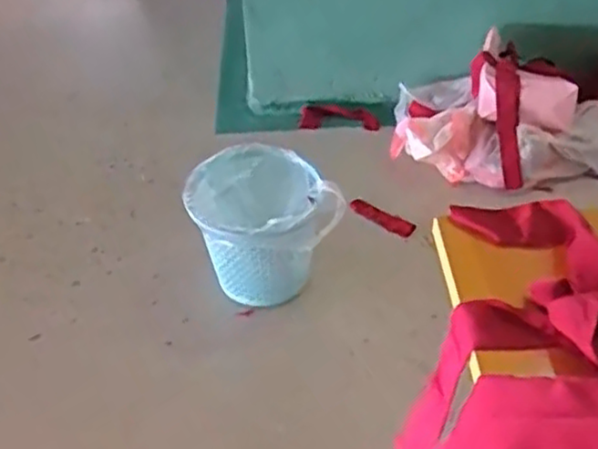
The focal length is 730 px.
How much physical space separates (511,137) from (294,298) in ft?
2.013

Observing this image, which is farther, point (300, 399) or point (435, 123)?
point (435, 123)

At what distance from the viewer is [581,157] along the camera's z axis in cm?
170.1

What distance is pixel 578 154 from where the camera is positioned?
5.572 feet

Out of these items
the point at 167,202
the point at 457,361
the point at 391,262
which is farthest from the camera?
the point at 167,202

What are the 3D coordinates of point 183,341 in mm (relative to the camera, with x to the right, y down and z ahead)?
(-229, 233, 1432)

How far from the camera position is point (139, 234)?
1614 mm

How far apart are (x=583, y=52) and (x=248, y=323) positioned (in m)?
1.372

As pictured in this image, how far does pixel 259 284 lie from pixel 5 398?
533mm

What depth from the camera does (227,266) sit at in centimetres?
138.6

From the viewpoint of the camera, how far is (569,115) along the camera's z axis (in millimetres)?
1675

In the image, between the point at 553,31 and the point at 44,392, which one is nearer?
the point at 44,392

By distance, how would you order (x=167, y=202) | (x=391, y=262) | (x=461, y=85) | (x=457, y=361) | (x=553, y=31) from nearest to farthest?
(x=457, y=361) → (x=391, y=262) → (x=167, y=202) → (x=461, y=85) → (x=553, y=31)

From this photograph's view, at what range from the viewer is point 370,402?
1300 mm

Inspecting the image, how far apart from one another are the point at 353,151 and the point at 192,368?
71.2cm

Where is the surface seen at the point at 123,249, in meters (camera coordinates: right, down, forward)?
(-0.391, 0.056, 1.597)

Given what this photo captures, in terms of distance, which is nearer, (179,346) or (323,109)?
(179,346)

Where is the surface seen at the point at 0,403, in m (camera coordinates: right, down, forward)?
(-0.570, 0.342, 1.357)

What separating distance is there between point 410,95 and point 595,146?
1.511 feet

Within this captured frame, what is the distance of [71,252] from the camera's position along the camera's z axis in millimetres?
1638

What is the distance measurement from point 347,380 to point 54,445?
55.9 centimetres

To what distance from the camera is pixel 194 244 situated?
5.152ft

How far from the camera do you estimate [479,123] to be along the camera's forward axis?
1.684 metres
